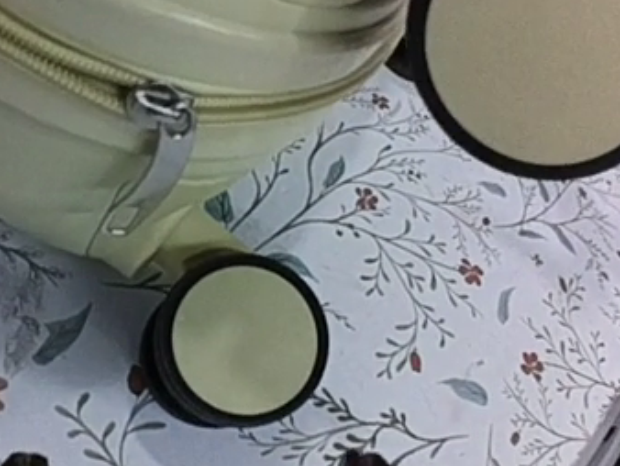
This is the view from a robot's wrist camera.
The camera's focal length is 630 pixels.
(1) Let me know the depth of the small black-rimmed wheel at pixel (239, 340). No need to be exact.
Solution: 19 cm
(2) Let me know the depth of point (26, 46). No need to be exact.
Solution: 12 cm
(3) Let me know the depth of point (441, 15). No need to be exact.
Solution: 11 cm
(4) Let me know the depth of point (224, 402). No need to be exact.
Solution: 18 cm
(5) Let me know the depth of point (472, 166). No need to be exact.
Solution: 41 cm
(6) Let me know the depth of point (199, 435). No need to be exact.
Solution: 22 cm
